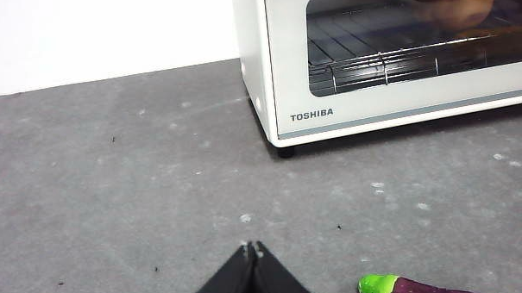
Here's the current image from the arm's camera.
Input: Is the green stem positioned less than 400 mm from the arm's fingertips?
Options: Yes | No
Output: Yes
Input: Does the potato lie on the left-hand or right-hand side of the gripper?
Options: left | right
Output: right
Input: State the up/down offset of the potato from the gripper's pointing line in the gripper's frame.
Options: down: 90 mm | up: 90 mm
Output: up: 90 mm
